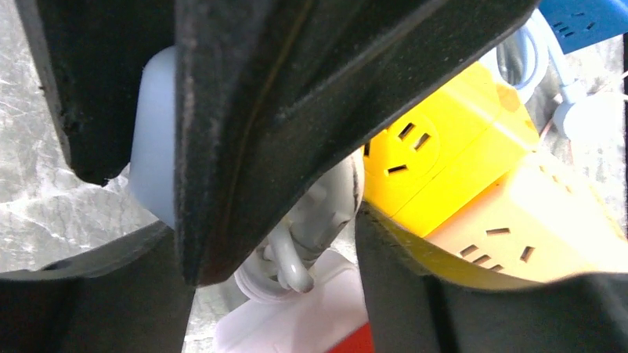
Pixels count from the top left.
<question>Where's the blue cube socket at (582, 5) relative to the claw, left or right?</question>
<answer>Right</answer>
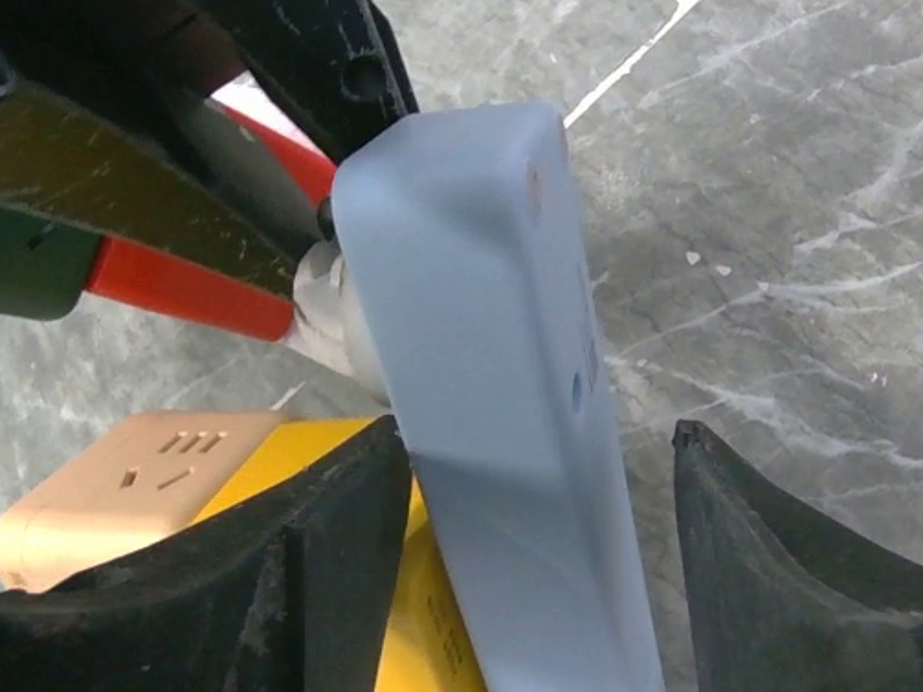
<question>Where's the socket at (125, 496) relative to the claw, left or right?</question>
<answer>Left</answer>
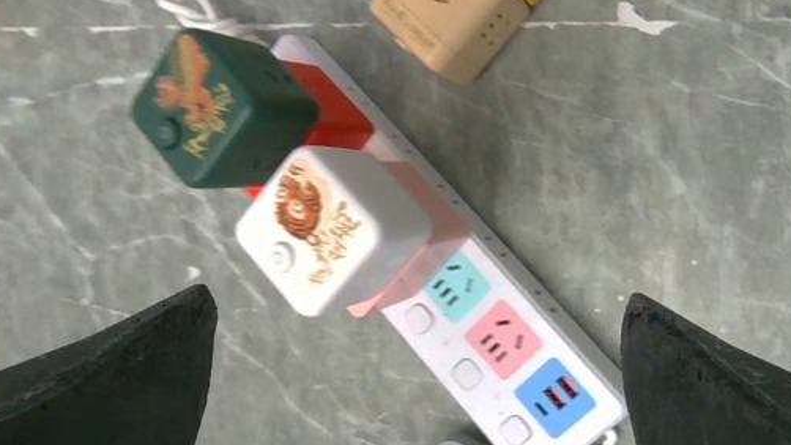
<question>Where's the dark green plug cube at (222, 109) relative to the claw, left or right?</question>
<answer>Left</answer>
